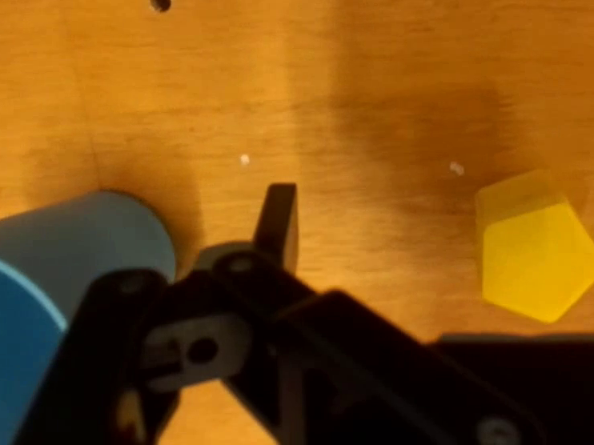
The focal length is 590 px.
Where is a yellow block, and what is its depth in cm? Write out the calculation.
Location: (541, 256)
Edge pixels: (480, 278), (579, 217)
Span in pixels = √((579 - 480)² + (278 - 217)²) = 116 px
Actual span ≈ 3.2 cm
Depth = focal length · actual span / span in pixels = 590 · 3.2 / 116 = 16.3 cm
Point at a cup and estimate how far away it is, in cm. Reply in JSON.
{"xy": [69, 243], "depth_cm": 18.6}
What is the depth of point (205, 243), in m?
0.236
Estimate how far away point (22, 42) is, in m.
0.229
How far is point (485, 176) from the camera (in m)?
0.212
